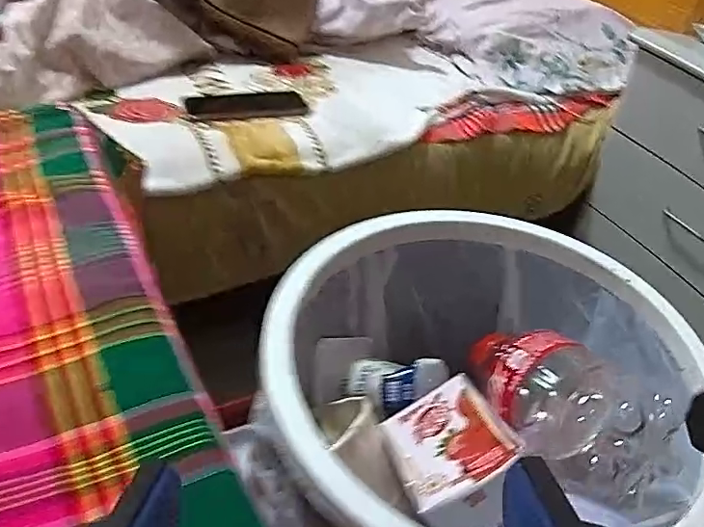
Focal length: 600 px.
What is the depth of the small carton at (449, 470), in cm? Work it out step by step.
True size ≈ 5.3 cm
Edge pixels: (408, 497), (511, 431)
Apparent size = √((511 − 408)² + (497 − 431)²) = 122 px
Distance from the camera = focal length × true size / apparent size = 600 × 5.3 / 122 = 26.1 cm
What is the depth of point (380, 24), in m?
0.885
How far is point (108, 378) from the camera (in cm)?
24.0
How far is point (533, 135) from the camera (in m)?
0.801
